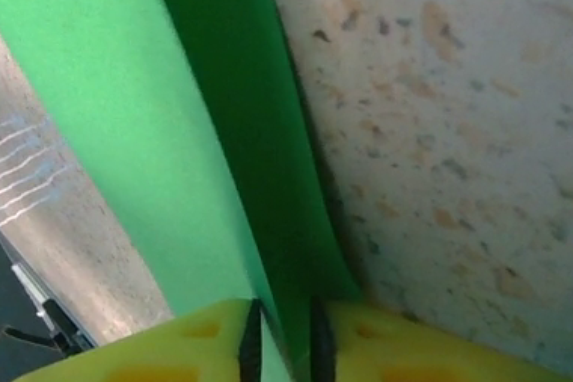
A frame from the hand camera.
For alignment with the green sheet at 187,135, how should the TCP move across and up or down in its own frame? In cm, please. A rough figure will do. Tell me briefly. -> Shift it 2 centimetres left and 3 centimetres up.
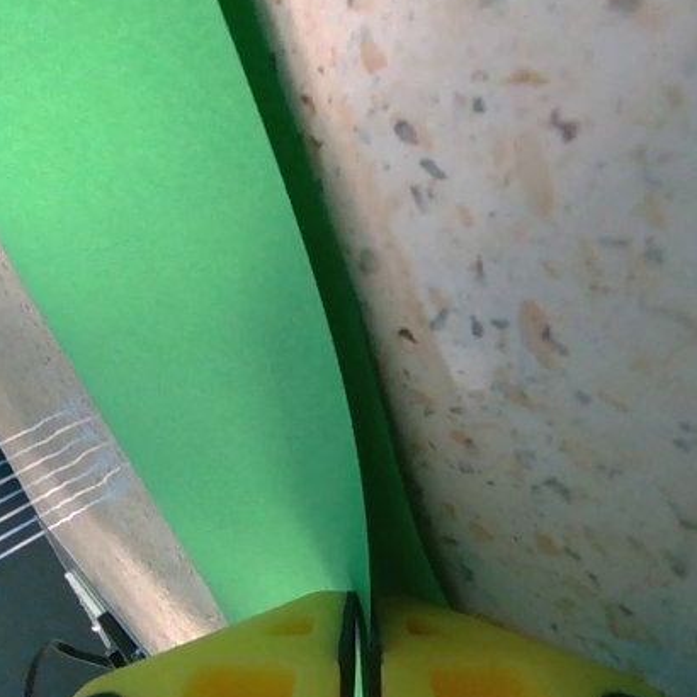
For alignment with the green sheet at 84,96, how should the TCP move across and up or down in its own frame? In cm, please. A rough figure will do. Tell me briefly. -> Shift it 3 centimetres left and 7 centimetres up.
